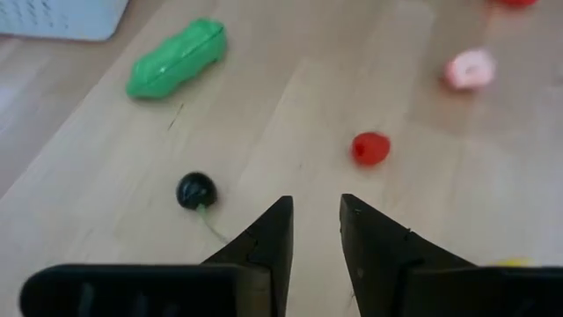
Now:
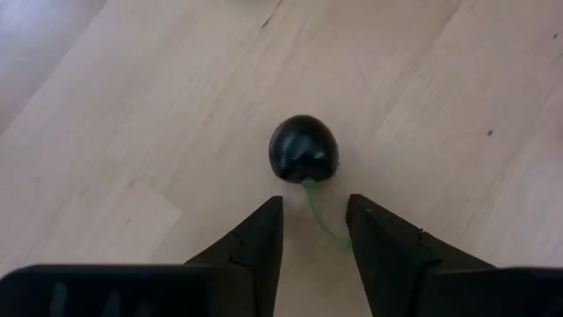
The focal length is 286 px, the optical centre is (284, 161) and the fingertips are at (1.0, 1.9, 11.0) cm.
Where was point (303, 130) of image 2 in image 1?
[194, 179]
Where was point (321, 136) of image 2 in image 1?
[204, 181]
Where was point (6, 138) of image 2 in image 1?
out of view
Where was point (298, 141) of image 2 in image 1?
[191, 185]
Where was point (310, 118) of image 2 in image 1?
[198, 172]
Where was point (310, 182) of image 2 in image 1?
[202, 206]
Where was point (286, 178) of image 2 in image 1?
[185, 207]
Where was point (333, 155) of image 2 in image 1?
[213, 190]
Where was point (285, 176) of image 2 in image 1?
[184, 206]
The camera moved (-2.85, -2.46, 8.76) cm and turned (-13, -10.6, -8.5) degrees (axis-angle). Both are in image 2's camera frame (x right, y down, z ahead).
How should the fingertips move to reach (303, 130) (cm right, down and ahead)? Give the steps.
In image 1: (194, 179)
Lens distortion: small
Corrected for the turn = (194, 179) rotated by (13, 10.6, 8.5) degrees = (252, 105)
Disparity in x = 252 - 303 = -51 px
Pixels from centre = 252 - 284 = -32 px
Depth = (focal length × move right - pixels from centre × move ahead) / disparity = (286 × (-2.85) - (-32) × 8.76) / (-51) = (-815.1 - (-280.32)) / (-51) = -534.78 / (-51) = 10.5 cm
Right of the camera = (x - centre x) × depth / focal length = (303 - 284) × 10.5 / 286 = 0.7 cm
Down from the camera = (y - centre y) × depth / focal length = (130 - 161) × 10.5 / 286 = -1.1 cm
From the fingertips = (right, down, depth) - fingertips = (0.7, -1.1, 10.5) - (1.0, 1.9, 11.0) = (-0.3, -3.0, -0.5) cm
Would closing now pinch that exact spot? no
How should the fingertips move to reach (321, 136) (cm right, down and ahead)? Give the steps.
In image 1: (204, 181)
Lens distortion: small
Corrected for the turn = (204, 181) rotated by (13, 10.6, 8.5) degrees = (261, 108)
Disparity in x = 261 - 321 = -60 px
Pixels from centre = 261 - 284 = -23 px
Depth = (focal length × move right - pixels from centre × move ahead) / disparity = (286 × (-2.85) - (-23) × 8.76) / (-60) = (-815.1 - (-201.48)) / (-60) = -613.62 / (-60) = 10.2 cm
Right of the camera = (x - centre x) × depth / focal length = (321 - 284) × 10.2 / 286 = 1.3 cm
Down from the camera = (y - centre y) × depth / focal length = (136 - 161) × 10.2 / 286 = -0.9 cm
From the fingertips = (right, down, depth) - fingertips = (1.3, -0.9, 10.2) - (1.0, 1.9, 11.0) = (0.3, -2.8, -0.8) cm
Would closing now pinch that exact spot? no
